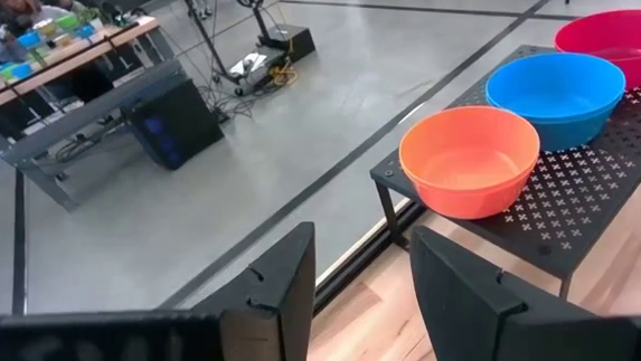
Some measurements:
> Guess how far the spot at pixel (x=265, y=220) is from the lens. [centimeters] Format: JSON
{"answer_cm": 188.0}
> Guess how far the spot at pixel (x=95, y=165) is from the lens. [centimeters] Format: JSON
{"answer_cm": 293.0}
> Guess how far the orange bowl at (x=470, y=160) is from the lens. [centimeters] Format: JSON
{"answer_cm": 35.9}
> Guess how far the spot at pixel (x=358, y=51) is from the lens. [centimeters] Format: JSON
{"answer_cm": 307.8}
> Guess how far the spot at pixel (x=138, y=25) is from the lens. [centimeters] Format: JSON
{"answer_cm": 233.2}
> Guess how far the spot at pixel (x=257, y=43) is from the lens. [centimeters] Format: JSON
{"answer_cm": 347.4}
